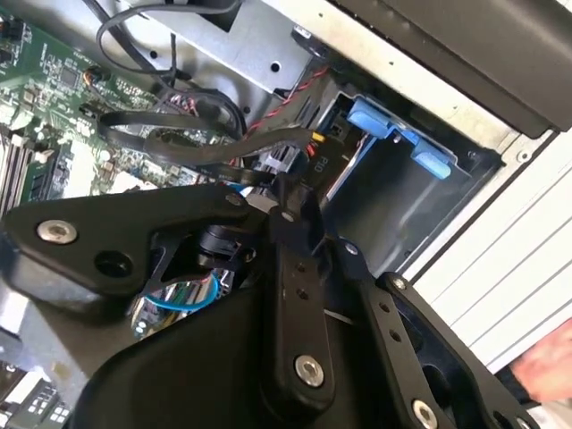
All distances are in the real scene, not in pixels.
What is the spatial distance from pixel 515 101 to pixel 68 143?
0.32 metres

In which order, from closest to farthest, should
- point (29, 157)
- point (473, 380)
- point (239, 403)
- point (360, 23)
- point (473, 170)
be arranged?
1. point (239, 403)
2. point (473, 380)
3. point (360, 23)
4. point (473, 170)
5. point (29, 157)

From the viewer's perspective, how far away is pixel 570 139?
28.6cm

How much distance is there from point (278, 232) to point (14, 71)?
29.5 centimetres

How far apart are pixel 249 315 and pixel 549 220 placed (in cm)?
34.3

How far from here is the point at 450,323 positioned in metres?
0.38

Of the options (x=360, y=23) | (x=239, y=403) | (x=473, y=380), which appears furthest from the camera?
(x=360, y=23)

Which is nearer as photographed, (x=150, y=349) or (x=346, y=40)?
(x=150, y=349)

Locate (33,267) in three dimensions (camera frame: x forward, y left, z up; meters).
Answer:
(0.065, 0.046, -0.010)

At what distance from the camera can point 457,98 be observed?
122 mm

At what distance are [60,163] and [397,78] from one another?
301mm

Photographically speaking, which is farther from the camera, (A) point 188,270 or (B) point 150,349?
(A) point 188,270

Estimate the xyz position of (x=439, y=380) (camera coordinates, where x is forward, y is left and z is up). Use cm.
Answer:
(9.8, -4.3, -4.7)

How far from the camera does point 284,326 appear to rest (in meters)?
0.07

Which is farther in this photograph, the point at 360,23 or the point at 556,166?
the point at 556,166

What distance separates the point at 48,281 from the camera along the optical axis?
0.07 meters

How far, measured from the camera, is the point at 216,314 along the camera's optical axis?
79 millimetres

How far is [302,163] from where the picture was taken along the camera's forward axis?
157 millimetres

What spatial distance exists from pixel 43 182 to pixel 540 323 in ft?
1.68

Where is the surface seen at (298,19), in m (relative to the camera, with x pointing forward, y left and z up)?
(0.115, -0.004, 0.063)

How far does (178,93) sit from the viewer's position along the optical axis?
26.7 cm

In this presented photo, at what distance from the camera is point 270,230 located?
0.357 feet

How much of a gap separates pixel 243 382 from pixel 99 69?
11.01 inches
